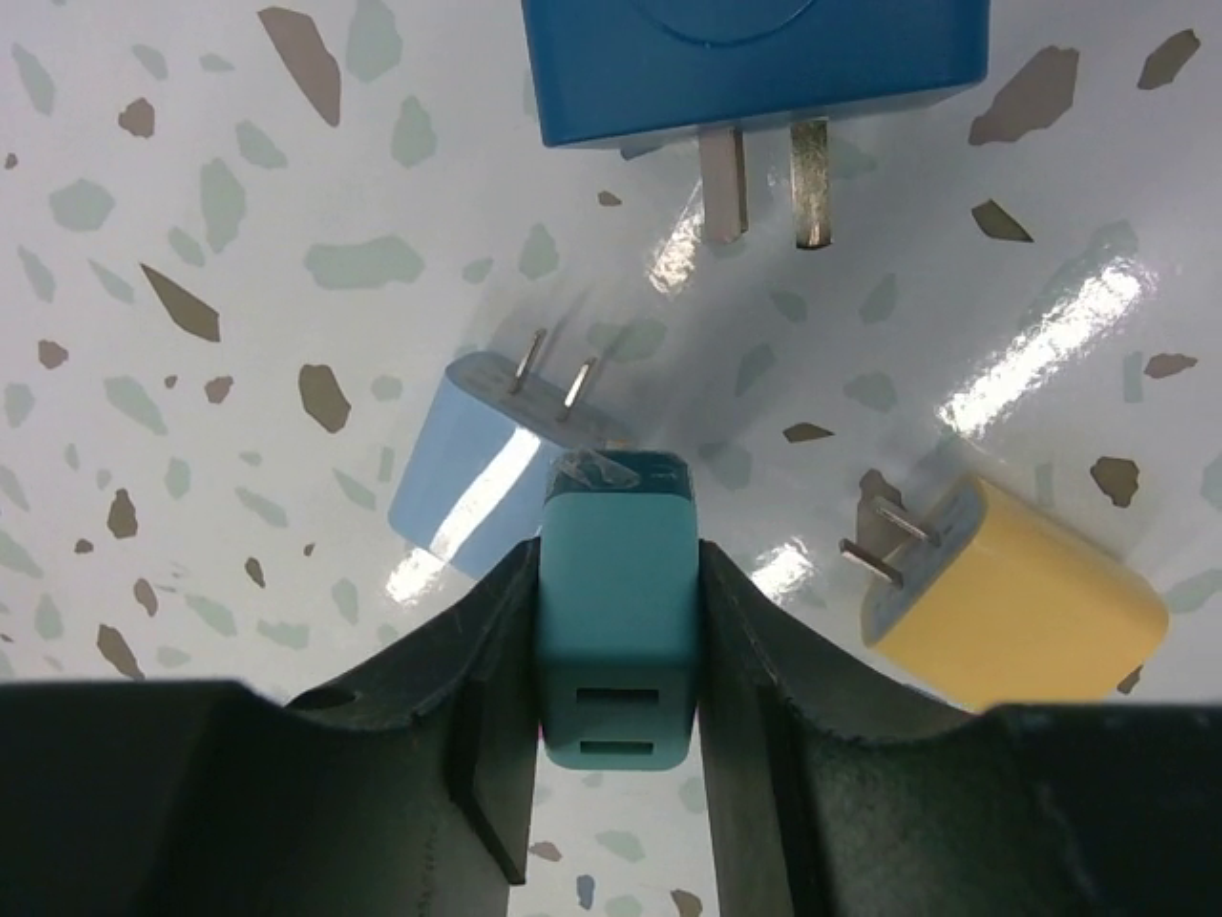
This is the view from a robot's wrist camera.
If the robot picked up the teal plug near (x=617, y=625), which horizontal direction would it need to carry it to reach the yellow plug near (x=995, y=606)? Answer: right
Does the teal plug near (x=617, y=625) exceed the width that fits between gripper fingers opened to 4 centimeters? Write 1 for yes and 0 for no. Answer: 0
